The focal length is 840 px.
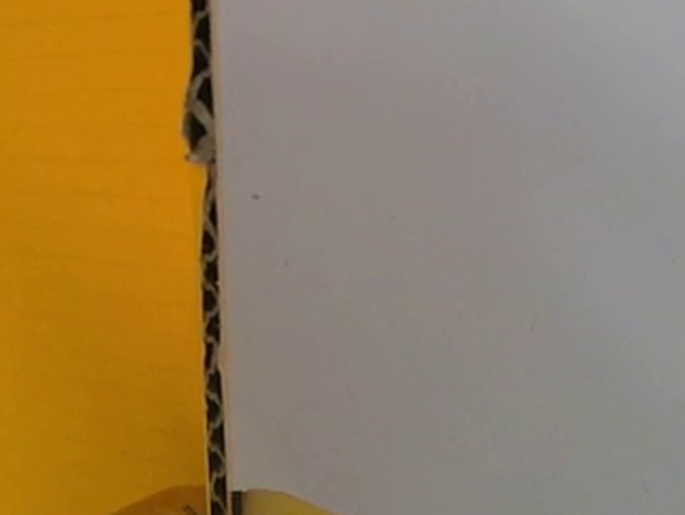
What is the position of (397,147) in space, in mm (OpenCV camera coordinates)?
(18, -37, 283)

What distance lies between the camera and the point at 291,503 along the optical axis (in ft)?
0.288

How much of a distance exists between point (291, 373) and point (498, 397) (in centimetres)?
6.5

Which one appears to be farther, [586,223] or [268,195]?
[586,223]

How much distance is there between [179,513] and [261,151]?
0.195 metres

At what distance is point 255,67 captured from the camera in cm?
27.7

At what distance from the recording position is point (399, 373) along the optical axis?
0.260 m

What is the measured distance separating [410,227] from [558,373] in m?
0.065

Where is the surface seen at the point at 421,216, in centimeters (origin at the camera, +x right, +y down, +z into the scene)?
(2.5, -1.3, 27.8)

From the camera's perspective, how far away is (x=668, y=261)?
29.9 cm

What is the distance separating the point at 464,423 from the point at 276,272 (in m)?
0.072

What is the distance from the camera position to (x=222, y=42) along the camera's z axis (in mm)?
277

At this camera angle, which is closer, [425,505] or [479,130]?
[425,505]

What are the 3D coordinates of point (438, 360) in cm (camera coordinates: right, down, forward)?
(2.8, 3.1, 26.5)

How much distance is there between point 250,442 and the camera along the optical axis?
9.50 inches

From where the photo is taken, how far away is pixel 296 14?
0.288 meters

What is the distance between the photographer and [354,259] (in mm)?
267

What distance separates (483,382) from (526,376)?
1.5 cm

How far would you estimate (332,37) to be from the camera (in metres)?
0.289

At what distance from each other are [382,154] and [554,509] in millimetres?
121
